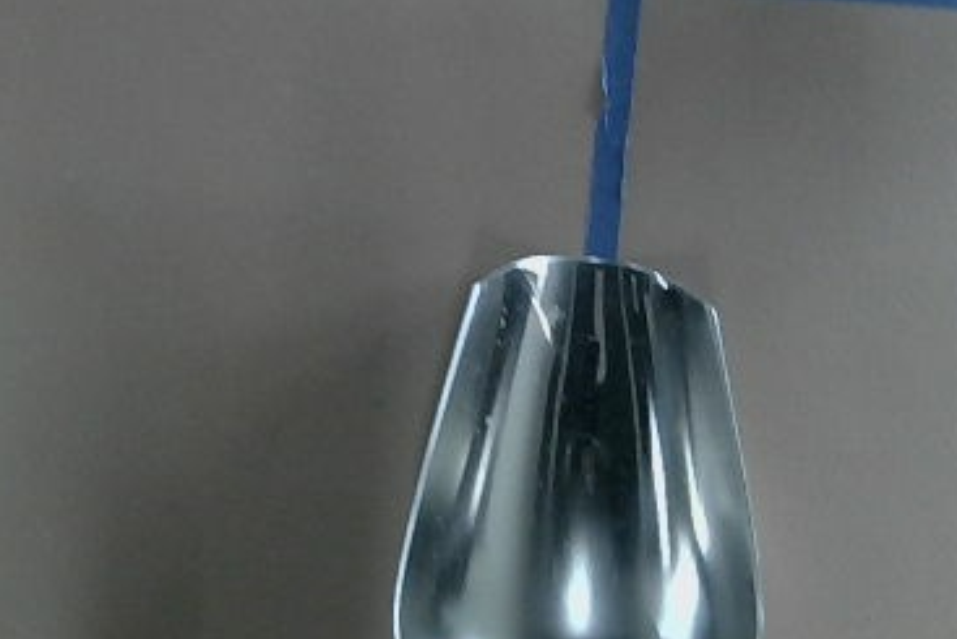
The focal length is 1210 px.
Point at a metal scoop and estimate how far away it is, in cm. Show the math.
Location: (574, 598)
Edges: (401, 558), (759, 618)
Apparent span = √((759 − 401)² + (618 − 558)²) = 363 px
Physical span ≈ 9.9 cm
Depth = focal length × physical span / apparent span = 1210 × 9.9 / 363 = 33.0 cm
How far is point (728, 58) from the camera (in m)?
0.36
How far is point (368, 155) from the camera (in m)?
0.36
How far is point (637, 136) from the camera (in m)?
0.36
